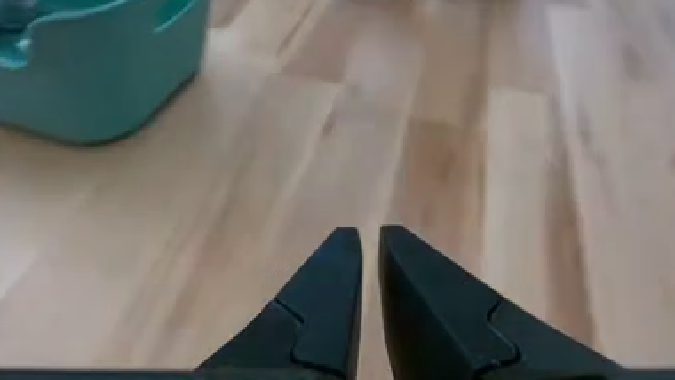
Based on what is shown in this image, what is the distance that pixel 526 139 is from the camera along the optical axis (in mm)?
318

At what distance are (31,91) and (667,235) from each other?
0.299 meters

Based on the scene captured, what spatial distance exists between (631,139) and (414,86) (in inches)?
4.94

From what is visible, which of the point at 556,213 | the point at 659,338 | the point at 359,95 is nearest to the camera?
the point at 659,338

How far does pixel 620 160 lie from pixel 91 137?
274mm

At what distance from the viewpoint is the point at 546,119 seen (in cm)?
33.2

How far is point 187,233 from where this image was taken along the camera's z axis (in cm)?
24.8

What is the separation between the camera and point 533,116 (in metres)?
0.335

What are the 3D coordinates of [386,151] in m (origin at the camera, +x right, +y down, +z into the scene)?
(0.025, -0.020, 0.301)

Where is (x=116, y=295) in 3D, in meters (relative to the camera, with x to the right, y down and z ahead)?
(-0.085, 0.041, 0.222)

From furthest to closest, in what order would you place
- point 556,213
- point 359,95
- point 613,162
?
point 359,95 → point 613,162 → point 556,213

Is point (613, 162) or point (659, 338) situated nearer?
point (659, 338)

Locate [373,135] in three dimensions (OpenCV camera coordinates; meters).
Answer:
(0.019, -0.029, 0.309)

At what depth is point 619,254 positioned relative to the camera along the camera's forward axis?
258 mm

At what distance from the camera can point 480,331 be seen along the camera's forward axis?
6.8cm

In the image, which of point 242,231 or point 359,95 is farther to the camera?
point 359,95

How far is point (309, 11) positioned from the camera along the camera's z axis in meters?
0.419

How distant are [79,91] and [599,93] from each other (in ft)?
0.982

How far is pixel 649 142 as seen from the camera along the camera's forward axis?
32.3 centimetres

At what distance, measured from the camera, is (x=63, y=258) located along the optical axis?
0.233m

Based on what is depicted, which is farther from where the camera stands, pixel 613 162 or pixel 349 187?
pixel 613 162

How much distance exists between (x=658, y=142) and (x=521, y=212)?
112mm

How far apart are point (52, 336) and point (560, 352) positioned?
0.195 metres
